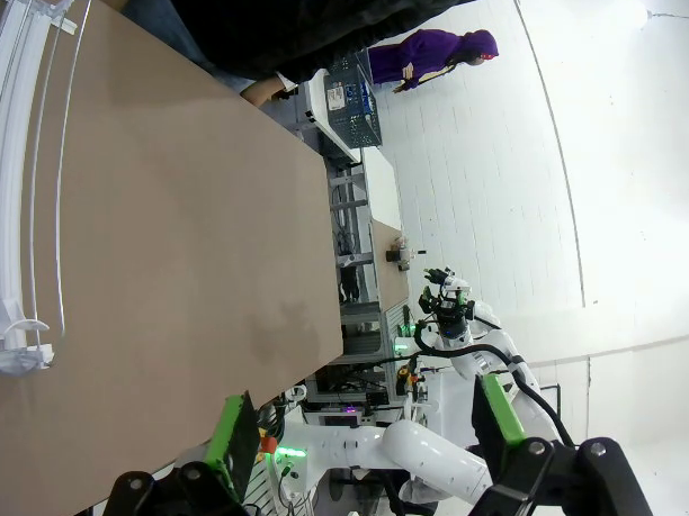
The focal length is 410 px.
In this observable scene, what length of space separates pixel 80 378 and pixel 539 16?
204.55 inches

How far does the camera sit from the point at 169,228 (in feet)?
1.730

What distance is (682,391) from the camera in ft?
9.904

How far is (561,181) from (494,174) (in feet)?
2.325

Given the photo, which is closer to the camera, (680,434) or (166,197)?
(166,197)

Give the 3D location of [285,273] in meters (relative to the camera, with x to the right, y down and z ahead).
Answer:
(-0.128, 0.034, 0.874)

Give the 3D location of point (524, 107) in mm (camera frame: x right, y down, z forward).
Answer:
(1916, -1649, 3900)

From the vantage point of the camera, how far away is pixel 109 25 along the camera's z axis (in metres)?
0.409

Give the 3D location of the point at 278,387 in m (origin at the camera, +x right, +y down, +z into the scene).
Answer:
(-0.132, 0.256, 0.773)

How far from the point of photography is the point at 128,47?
45.1 cm

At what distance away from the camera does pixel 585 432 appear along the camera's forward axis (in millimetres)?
3427

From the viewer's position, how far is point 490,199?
400.3 cm

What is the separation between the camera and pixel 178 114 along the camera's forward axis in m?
0.561

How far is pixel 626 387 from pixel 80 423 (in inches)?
175.82

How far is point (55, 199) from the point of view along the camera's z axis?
345mm

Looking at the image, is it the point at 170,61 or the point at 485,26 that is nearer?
the point at 170,61

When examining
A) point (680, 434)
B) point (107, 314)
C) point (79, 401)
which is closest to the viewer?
point (79, 401)

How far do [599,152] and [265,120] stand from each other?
13.129 feet

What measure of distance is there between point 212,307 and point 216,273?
0.056 metres

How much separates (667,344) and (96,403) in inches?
180.05

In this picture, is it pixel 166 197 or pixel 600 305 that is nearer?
pixel 166 197

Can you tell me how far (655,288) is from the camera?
3.265 meters

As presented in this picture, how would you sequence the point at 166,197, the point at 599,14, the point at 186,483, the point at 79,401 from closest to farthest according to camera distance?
1. the point at 186,483
2. the point at 79,401
3. the point at 166,197
4. the point at 599,14
